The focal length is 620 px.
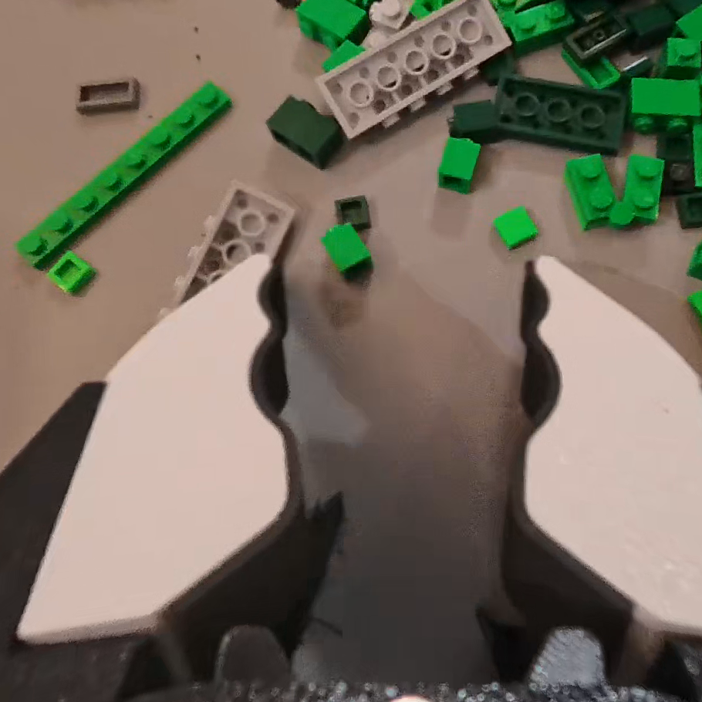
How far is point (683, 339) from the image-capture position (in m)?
0.134

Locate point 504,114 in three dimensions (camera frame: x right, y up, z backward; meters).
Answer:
(0.040, 0.060, -0.148)

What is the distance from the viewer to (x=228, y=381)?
0.094m

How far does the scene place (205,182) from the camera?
0.159 m

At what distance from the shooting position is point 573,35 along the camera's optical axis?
0.146 m

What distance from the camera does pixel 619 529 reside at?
0.070m

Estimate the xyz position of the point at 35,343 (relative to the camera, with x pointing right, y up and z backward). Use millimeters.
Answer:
(-73, 3, -156)

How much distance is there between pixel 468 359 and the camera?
0.141 m

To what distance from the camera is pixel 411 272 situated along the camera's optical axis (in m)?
0.147

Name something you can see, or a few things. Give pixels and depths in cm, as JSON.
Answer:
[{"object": "small green brick", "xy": [346, 248], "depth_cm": 14.2}]

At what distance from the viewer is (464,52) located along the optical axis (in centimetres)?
15.1
